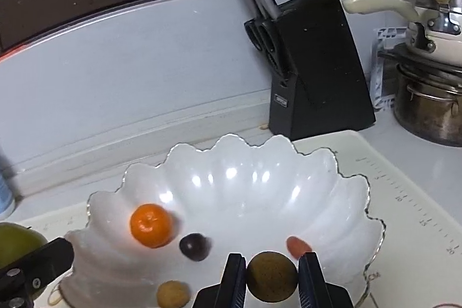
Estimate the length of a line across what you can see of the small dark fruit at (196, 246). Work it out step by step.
Real size ≈ 3.0 cm
Endpoints: (182, 238), (208, 254)
Apparent size = √((208 − 182)² + (254 − 238)²) = 31 px
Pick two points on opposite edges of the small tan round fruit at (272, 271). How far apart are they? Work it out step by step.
Real size ≈ 2.1 cm
Endpoints: (272, 251), (272, 302)
Apparent size = 302 − 251 = 51 px
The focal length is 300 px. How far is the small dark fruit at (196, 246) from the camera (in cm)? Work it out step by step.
Depth = focal length × real size / apparent size = 300 × 3.0 / 31 = 29.0 cm
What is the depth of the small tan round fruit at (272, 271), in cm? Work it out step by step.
Depth = focal length × real size / apparent size = 300 × 2.1 / 51 = 12.4 cm
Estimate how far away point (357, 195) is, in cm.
27.0
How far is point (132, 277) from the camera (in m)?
0.270
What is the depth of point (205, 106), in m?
0.508
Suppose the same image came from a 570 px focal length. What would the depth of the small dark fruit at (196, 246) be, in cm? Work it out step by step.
Depth = focal length × real size / apparent size = 570 × 3.0 / 31 = 55.2 cm
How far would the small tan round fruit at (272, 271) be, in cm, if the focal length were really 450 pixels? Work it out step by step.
Depth = focal length × real size / apparent size = 450 × 2.1 / 51 = 18.5 cm
